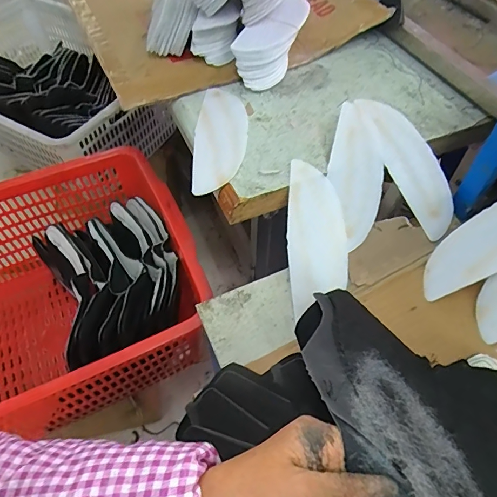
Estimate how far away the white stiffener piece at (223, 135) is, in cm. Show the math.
Edge pixels: (219, 88), (210, 193)
Real size ≈ 14.6 cm
Size in the image = √((219 − 210)² + (193 − 88)²) = 105 px
Focal length ≈ 410 px
Depth = focal length × real size ÷ size in the image = 410 × 14.6 ÷ 105 = 57.0 cm
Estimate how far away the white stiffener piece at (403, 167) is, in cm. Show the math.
Edge pixels: (364, 99), (442, 236)
Real size ≈ 21.0 cm
Size in the image = √((442 − 364)² + (236 − 99)²) = 158 px
Depth = focal length × real size ÷ size in the image = 410 × 21.0 ÷ 158 = 54.5 cm
